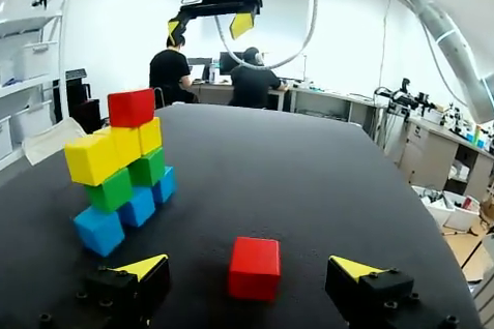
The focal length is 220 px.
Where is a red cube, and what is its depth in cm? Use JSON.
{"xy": [254, 273], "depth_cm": 11.9}
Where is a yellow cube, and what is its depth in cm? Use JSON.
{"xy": [90, 154], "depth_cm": 11.9}
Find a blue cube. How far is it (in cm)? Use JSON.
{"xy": [99, 229], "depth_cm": 13.7}
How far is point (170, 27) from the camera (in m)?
0.246
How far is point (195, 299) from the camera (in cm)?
12.7
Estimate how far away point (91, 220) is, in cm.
13.8
